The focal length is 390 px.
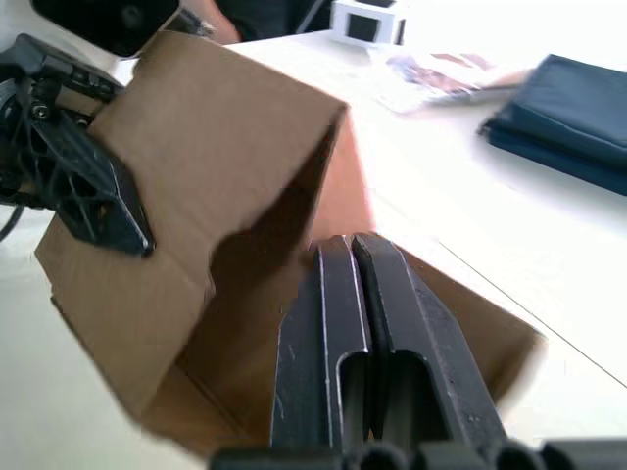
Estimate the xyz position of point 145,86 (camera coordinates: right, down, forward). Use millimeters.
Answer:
(-55, -49, 126)

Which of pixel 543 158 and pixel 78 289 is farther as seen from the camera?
pixel 543 158

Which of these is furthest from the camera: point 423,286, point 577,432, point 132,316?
point 577,432

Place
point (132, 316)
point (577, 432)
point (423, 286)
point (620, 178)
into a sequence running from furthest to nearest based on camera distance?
point (620, 178), point (577, 432), point (132, 316), point (423, 286)

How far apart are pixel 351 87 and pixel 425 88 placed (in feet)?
0.326

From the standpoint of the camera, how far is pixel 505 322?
0.091m

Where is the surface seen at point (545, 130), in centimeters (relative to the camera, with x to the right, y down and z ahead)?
(24.0, -10.6, 38.9)

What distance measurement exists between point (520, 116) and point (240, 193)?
1.331ft

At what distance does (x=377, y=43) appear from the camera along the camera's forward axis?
65.0 centimetres

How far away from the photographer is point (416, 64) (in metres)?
0.527

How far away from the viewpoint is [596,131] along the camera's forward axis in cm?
37.0

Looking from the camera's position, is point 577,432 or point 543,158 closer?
point 577,432

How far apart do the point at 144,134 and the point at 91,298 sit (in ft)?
0.169

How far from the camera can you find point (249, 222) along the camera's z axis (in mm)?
91

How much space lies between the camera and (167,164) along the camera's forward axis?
0.109 m

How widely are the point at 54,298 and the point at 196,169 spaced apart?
0.065m

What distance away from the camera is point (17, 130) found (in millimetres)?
126

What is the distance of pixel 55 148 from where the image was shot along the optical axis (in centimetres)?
12.1

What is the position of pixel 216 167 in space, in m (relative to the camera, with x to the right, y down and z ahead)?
(-0.025, -0.017, 0.100)

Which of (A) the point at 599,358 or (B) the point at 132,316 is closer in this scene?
(B) the point at 132,316

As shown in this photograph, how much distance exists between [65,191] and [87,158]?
0.013 m

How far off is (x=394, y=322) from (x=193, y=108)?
0.085 metres

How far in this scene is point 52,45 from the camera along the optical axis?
13.6cm
